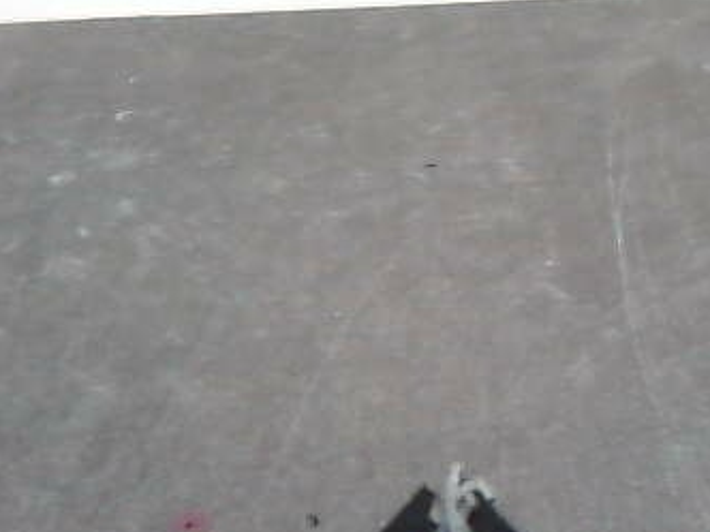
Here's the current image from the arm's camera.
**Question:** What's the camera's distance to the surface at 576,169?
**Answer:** Close to 19.2 in.

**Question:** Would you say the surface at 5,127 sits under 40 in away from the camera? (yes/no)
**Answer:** Yes.

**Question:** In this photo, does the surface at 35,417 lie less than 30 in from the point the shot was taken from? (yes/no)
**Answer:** Yes.

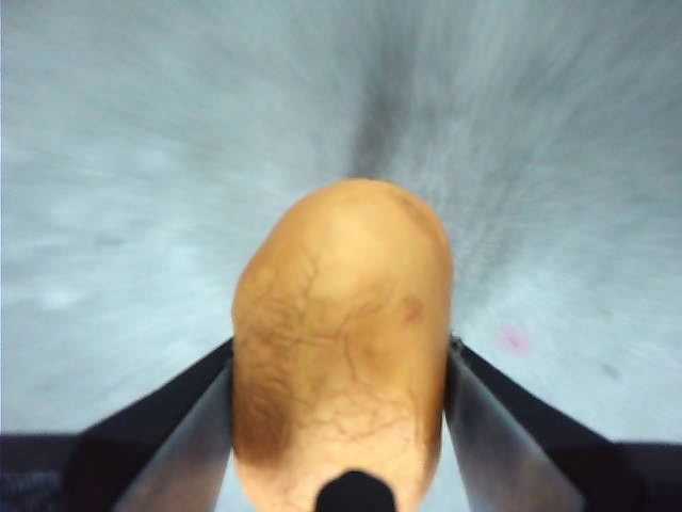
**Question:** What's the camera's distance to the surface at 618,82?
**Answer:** Close to 6.0 in.

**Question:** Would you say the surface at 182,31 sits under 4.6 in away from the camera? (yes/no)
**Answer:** No.

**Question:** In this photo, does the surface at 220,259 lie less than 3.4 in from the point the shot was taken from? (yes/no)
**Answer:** No.

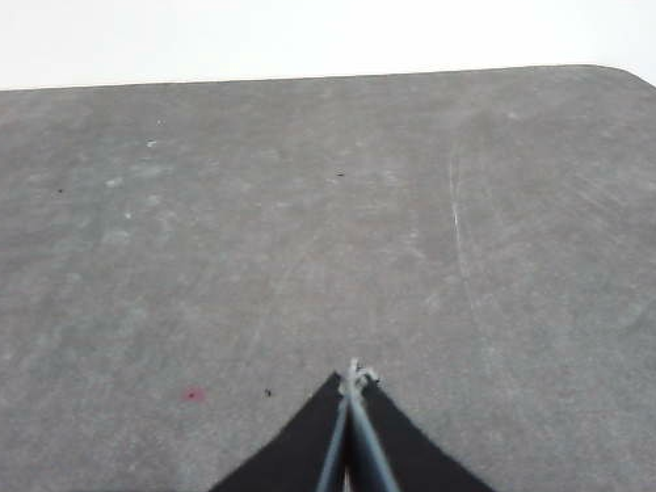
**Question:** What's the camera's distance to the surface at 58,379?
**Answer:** Close to 12.0 in.

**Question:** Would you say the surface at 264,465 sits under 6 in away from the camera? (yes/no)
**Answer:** Yes.

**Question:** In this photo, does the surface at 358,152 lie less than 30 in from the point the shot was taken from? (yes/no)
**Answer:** Yes.

